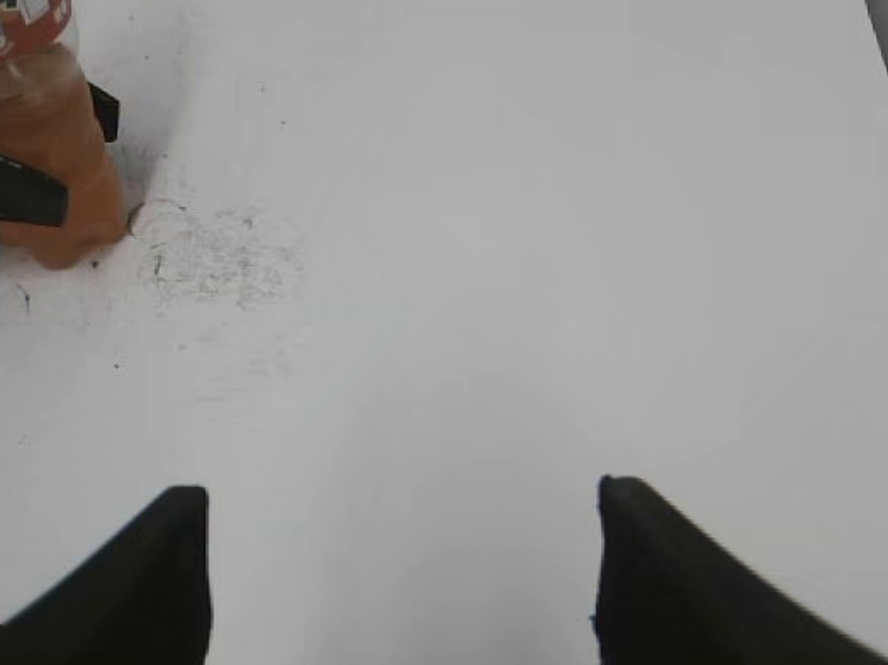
Q1. how much do we shift the wrist sideways to center the fingers on the bottle at 31,138
Measure in centimetres.
A1. 13.8 cm to the left

Q2. Is the bottle at 31,138 beyond where the jaws end up after a 10 cm advance along their pointing direction? Write 1 for yes and 0 for no.
A2. 1

Q3. For pointing straight at the bottle at 31,138, is the needed shift up or down in the camera frame?
A3. Up

